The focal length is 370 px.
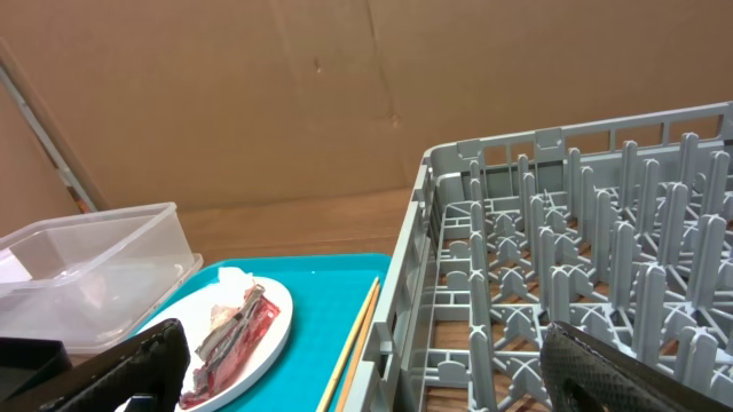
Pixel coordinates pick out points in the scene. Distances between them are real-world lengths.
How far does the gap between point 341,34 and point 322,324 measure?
41.8cm

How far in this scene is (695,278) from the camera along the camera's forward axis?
271 mm

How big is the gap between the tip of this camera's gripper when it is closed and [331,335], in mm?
285

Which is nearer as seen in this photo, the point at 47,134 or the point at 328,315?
the point at 328,315

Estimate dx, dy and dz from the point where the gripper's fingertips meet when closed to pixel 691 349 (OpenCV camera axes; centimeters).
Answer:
(15.7, 3.5, 8.1)

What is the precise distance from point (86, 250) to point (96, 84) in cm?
35.2

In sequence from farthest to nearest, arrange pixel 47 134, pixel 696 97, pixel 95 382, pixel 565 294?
pixel 47 134
pixel 696 97
pixel 565 294
pixel 95 382

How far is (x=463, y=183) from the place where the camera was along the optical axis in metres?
0.492

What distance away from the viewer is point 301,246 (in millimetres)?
554

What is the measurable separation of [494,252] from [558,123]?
250mm

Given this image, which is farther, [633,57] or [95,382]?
[633,57]

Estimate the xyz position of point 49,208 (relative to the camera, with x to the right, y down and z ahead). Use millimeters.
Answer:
(-798, 11, 937)

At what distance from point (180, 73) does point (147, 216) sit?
282 millimetres

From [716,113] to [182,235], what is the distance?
66.9 cm

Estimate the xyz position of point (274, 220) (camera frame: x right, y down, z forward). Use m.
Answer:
(-0.159, 0.028, 0.667)

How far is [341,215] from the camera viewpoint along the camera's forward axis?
24.18 inches

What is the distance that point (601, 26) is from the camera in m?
0.462

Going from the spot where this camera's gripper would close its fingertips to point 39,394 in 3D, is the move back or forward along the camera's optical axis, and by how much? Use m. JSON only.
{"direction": "back", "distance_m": 0.036}

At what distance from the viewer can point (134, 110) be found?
748mm

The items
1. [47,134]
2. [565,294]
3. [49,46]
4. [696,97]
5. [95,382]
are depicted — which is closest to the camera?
[95,382]

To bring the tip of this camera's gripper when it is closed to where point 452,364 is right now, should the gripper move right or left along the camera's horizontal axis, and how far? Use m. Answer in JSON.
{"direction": "right", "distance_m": 0.064}

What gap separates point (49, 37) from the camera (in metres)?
0.724

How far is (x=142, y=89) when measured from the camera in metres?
0.716

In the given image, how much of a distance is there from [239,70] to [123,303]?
40.5 centimetres

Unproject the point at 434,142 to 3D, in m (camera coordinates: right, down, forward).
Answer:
(0.115, -0.100, 0.596)

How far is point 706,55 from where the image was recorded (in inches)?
17.56

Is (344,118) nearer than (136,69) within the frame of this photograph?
Yes
